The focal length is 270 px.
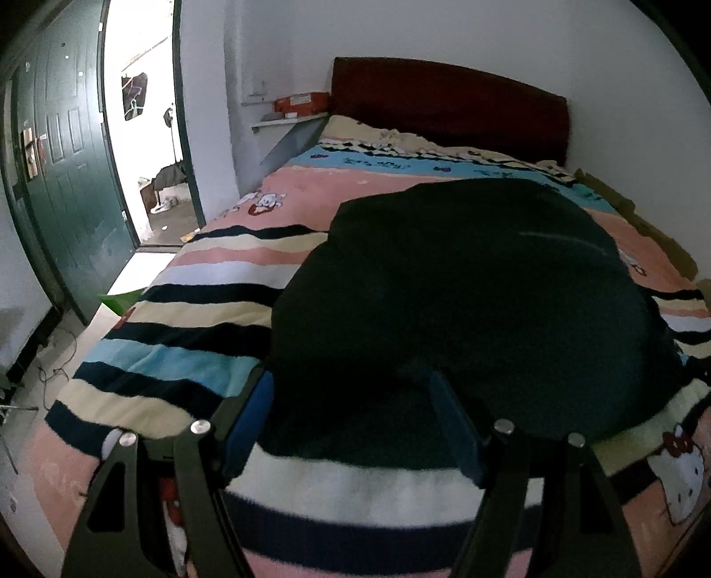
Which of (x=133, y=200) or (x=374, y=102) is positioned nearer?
(x=374, y=102)

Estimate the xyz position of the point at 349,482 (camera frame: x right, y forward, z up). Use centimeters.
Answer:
(-0.2, 15.9, -12.7)

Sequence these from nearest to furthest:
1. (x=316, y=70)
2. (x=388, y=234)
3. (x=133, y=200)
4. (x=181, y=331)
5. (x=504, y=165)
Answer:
(x=388, y=234)
(x=181, y=331)
(x=504, y=165)
(x=316, y=70)
(x=133, y=200)

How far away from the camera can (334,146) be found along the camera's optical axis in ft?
3.71

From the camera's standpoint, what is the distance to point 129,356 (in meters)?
0.25

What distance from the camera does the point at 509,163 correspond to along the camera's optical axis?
105.9cm

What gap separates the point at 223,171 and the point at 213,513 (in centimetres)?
131.4

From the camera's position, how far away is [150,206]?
6.662 ft

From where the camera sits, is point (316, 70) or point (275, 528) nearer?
point (275, 528)

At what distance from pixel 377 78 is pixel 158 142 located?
2045mm

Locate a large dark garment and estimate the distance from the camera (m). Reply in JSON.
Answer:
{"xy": [467, 303], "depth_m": 0.161}

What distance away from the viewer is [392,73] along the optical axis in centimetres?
109.7

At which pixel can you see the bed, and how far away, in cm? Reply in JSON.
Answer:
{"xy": [195, 355], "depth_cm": 25.7}

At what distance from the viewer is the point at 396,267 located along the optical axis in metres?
0.20

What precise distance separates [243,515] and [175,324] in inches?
9.98

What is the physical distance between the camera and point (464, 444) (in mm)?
74

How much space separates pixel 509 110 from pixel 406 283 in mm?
1625

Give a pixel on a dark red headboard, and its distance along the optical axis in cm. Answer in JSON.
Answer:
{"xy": [449, 106], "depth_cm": 114.7}

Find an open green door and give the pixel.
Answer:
(66, 169)

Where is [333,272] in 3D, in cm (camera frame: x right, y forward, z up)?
(-1.5, 21.3, 2.1)

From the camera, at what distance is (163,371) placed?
0.780 ft
